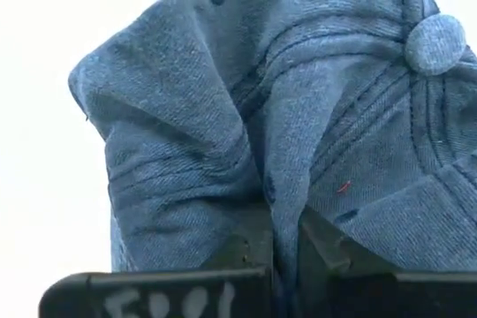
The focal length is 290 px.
* **true width of the top button @ 436,43 (centimetres):** 2.3
* **distance camera to the top button @ 436,43 (centimetres):** 10.4
